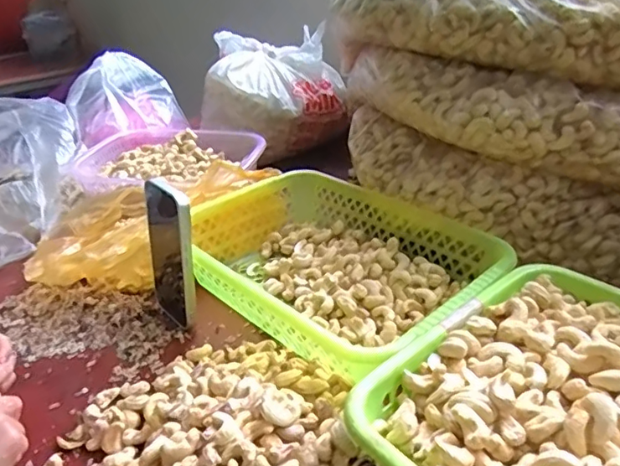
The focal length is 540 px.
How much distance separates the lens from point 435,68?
2.052 feet

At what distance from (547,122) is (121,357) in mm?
485

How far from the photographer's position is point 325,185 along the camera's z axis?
2.348ft

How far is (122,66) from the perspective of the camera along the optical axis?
1.01m

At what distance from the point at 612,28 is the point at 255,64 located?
2.050ft

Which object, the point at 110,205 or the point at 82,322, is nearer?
the point at 82,322

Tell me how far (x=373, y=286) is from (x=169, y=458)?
0.28 m

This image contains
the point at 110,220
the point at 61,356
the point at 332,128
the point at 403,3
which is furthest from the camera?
the point at 332,128

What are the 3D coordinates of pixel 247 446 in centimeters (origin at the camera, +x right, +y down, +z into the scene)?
(-4.2, 14.3, 36.2)

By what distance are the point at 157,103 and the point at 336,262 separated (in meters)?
0.60

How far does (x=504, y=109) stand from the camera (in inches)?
21.80

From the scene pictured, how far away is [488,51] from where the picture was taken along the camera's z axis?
1.874 ft

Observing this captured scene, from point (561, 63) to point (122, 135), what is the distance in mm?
705

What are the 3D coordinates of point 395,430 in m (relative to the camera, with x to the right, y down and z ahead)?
(0.055, 0.128, 0.352)

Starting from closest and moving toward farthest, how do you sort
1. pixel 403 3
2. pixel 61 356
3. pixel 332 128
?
pixel 61 356 < pixel 403 3 < pixel 332 128

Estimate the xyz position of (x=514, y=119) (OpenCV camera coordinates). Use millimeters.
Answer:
(207, -115, 546)

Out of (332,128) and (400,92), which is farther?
(332,128)

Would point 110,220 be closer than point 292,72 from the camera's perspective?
Yes

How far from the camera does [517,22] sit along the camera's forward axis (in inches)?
21.52

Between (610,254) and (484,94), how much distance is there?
214 mm

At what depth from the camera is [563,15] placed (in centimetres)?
51.7

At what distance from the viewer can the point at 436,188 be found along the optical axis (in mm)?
617

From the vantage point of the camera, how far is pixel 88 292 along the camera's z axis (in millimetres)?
626
